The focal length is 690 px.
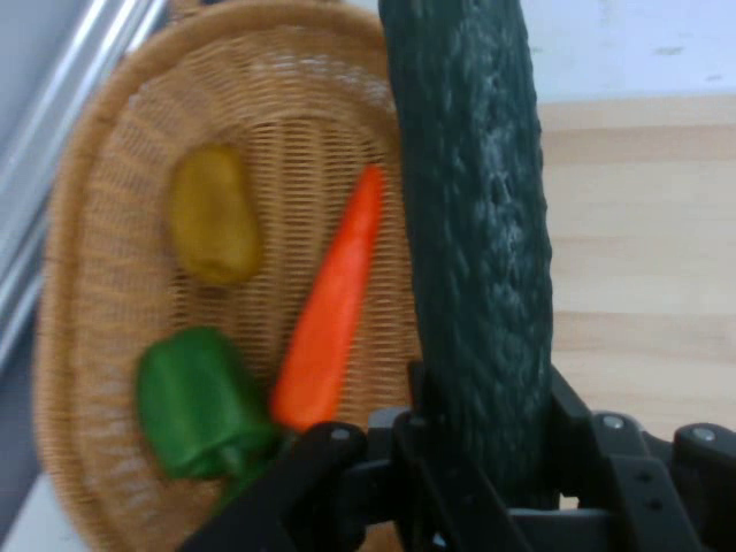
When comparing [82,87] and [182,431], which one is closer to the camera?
[182,431]

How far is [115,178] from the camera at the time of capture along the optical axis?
1.520 feet

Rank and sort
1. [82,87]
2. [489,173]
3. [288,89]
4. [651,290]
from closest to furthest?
[489,173]
[651,290]
[288,89]
[82,87]

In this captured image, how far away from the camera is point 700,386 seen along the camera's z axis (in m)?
0.407

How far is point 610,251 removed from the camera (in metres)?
0.431

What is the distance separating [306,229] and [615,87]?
22.0cm

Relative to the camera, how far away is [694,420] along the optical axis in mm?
403

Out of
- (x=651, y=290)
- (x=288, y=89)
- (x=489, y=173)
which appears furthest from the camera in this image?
(x=288, y=89)

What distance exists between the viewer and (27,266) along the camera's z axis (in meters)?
0.588

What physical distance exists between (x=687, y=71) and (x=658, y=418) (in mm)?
217

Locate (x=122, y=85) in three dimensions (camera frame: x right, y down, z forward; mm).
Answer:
(-157, -121, 448)

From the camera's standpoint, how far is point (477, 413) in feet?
0.469

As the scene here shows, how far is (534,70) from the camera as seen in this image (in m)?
0.464

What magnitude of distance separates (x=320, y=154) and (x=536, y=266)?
344mm

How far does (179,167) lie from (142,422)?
0.157 m

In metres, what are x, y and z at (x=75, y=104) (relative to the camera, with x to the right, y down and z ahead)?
(-0.220, -0.129, 0.526)

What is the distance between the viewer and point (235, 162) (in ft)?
1.423

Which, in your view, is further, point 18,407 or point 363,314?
point 18,407

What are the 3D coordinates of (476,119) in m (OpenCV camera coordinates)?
(0.021, -0.031, 0.137)

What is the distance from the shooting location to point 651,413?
0.409 m

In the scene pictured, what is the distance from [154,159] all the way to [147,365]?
0.500 ft

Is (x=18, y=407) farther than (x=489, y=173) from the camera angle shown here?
Yes

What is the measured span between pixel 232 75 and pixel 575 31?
0.229 m
